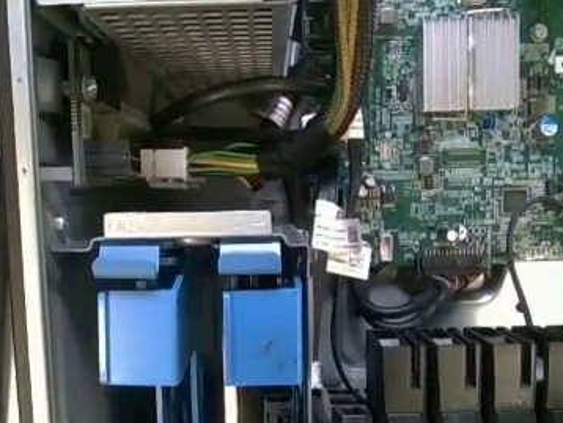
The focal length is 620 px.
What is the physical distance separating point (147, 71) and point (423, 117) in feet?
0.460

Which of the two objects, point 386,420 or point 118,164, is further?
point 386,420

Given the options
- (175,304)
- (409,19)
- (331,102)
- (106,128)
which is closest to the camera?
(175,304)

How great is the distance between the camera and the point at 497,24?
0.967ft

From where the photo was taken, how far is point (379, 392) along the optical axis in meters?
0.236

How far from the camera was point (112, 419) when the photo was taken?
8.11 inches

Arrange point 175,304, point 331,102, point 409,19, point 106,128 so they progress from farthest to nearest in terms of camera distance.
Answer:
point 409,19
point 331,102
point 106,128
point 175,304

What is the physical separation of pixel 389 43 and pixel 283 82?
0.100m

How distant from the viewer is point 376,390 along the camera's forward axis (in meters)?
0.240

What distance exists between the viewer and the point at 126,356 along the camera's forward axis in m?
0.164

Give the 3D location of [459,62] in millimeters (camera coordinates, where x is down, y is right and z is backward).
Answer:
(-68, 81, -294)

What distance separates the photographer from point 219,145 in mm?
236

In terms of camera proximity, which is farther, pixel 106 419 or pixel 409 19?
pixel 409 19

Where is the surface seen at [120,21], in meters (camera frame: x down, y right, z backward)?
(-0.050, -0.043, -0.165)

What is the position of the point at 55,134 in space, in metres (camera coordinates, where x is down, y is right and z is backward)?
(-0.021, -0.061, -0.165)

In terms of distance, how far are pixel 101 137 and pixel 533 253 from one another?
21.8cm

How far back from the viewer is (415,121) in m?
0.302

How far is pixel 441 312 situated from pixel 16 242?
0.222m

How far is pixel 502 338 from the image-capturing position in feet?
0.784

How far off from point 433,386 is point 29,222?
0.522ft

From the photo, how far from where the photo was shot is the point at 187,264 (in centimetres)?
18.0

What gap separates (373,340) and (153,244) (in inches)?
4.56

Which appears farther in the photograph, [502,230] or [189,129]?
[502,230]
